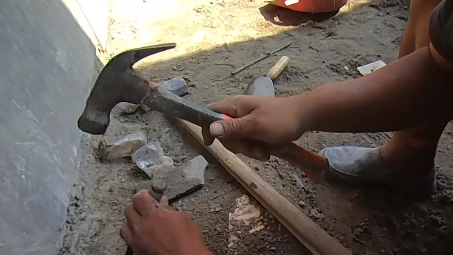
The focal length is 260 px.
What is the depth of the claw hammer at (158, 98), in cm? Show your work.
Edges: (81, 113), (328, 164)
Actual size across the view ≈ 31.8 cm
Size in pixels = √((328 − 81)² + (164 − 113)²) = 252 px
Distance = focal length × actual size / size in pixels = 260 × 31.8 / 252 = 32.8 cm
